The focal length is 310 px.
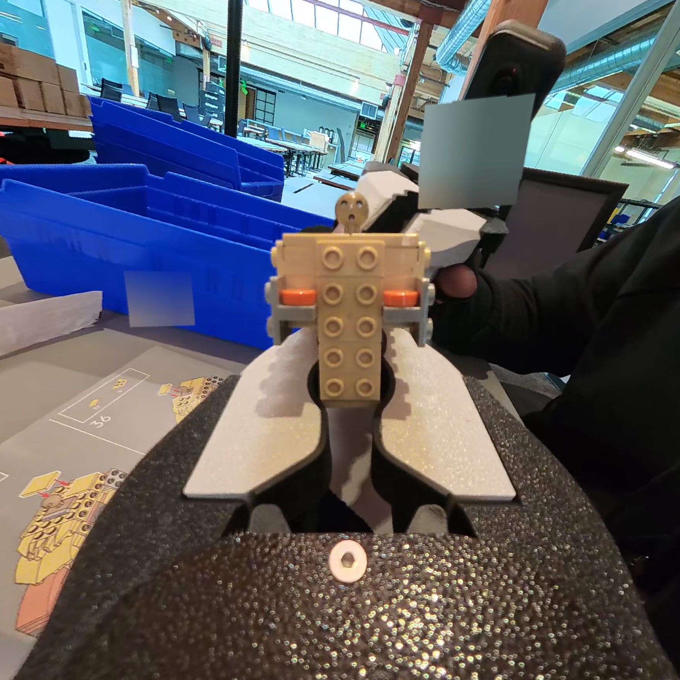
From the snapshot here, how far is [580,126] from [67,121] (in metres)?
4.463

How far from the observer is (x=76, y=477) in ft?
0.566

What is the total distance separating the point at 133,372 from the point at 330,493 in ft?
0.583

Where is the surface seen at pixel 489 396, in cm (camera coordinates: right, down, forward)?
(4.2, 1.6, 8.4)

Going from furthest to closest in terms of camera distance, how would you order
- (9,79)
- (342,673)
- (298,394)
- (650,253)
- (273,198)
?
(9,79) → (273,198) → (650,253) → (298,394) → (342,673)

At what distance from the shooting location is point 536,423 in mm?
357

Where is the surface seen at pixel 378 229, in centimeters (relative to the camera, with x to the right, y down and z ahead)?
(1.7, -4.6, 13.3)

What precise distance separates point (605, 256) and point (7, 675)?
507 millimetres

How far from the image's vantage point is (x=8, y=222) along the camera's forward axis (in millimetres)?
273

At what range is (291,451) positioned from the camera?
0.232ft

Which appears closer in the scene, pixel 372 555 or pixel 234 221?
pixel 372 555

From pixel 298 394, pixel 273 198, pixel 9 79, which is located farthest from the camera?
pixel 9 79

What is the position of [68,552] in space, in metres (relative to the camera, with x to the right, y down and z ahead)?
(-0.122, 0.096, 0.143)

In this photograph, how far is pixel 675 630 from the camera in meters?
0.175

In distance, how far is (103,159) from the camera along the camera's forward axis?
61.8cm

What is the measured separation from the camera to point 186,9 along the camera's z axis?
5078 millimetres

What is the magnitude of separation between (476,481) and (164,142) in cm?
72.0

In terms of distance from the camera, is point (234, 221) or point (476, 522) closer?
point (476, 522)

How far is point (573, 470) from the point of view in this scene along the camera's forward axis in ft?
0.946

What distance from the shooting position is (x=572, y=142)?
330.8 centimetres

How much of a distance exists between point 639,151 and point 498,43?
589.2cm

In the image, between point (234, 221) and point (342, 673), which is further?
point (234, 221)

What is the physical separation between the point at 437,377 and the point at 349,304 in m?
0.037
